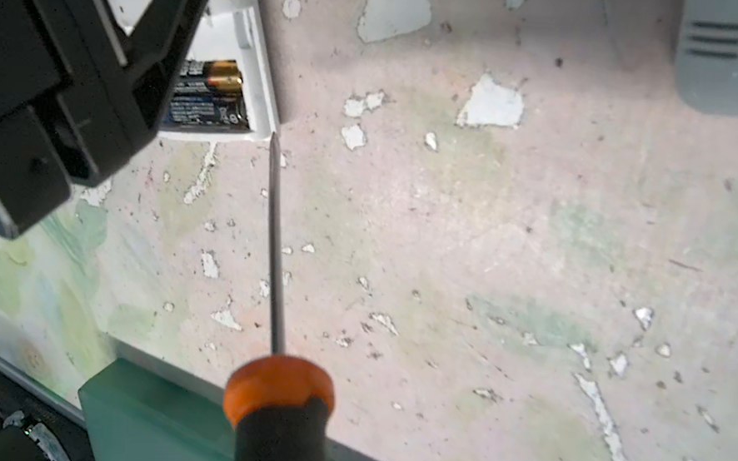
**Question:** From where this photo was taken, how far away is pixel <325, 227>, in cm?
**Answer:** Around 19.2 centimeters.

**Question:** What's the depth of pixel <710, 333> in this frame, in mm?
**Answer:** It's roughly 154 millimeters from the lens.

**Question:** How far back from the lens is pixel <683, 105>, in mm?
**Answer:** Pixel <683, 105> sits about 134 millimeters away.

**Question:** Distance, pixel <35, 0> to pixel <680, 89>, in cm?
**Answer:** Around 12.2 centimeters, point to point.

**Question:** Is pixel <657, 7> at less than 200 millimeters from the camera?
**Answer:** yes

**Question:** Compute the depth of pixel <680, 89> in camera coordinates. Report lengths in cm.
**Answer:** I'd estimate 12.1 centimeters.

